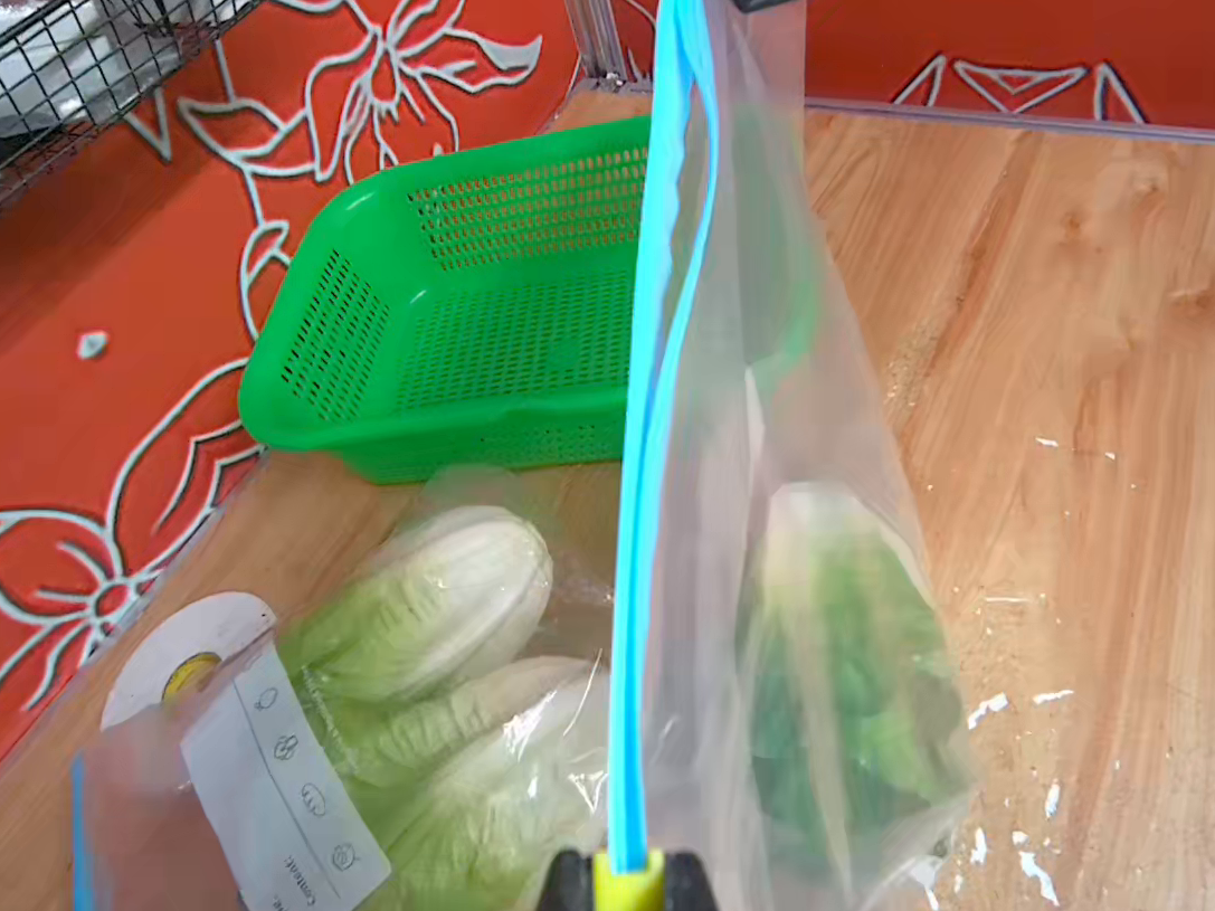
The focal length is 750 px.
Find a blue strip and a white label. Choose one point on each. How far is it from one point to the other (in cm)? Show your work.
Blue strip: at (647, 419), depth ≈ 9.7 cm
White label: at (305, 857), depth ≈ 30.7 cm
Difference across the image ≈ 20.9 cm
Depth difference = 30.7 - 9.7 = 21.0 cm
Distance = sqrt(difference across the image^2 + depth difference^2) = sqrt(20.9^2 + 21.0^2) = 29.6 cm
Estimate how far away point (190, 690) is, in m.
0.496
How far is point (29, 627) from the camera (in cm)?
49.0
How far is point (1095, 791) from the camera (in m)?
0.355
